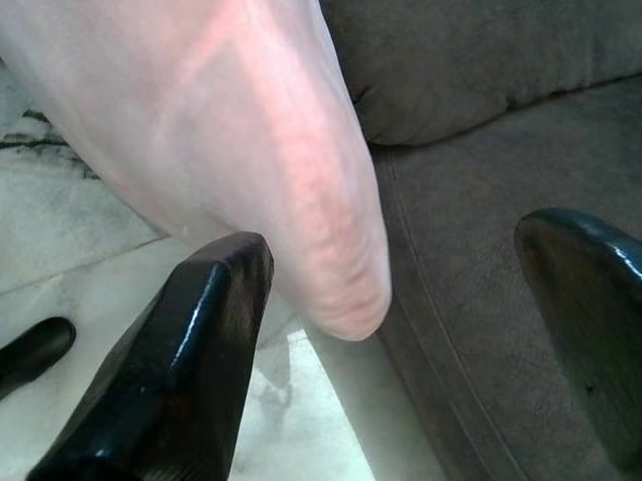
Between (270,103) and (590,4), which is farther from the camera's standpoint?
(590,4)

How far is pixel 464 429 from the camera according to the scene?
1.390ft

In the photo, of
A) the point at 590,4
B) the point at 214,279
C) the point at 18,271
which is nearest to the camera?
the point at 214,279

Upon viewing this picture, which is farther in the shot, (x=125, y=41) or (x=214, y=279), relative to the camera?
(x=125, y=41)

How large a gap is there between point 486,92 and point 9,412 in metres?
0.75

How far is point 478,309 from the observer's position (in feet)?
1.23

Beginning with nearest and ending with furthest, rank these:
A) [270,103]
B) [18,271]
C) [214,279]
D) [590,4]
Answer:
1. [214,279]
2. [270,103]
3. [590,4]
4. [18,271]

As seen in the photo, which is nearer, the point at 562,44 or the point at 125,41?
the point at 125,41

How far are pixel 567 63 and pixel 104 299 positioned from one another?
695mm

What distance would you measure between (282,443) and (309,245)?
1.968 ft

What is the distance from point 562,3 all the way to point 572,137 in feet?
0.38

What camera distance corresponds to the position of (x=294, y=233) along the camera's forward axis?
168 millimetres

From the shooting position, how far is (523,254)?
10.1 cm

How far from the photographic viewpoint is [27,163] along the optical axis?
76.8 cm

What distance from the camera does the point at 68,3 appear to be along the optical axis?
6.59 inches

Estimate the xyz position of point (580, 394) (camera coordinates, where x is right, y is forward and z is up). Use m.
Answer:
(0.050, 0.084, -0.030)

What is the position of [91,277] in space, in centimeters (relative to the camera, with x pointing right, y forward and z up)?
(-37.0, 71.1, -5.9)

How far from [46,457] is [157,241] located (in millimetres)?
733

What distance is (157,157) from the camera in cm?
18.8

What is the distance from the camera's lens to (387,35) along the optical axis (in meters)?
0.32

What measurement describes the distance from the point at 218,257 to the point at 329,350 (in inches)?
25.48

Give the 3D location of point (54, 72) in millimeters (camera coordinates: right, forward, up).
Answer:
(-116, 191, 73)

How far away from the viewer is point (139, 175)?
0.673ft
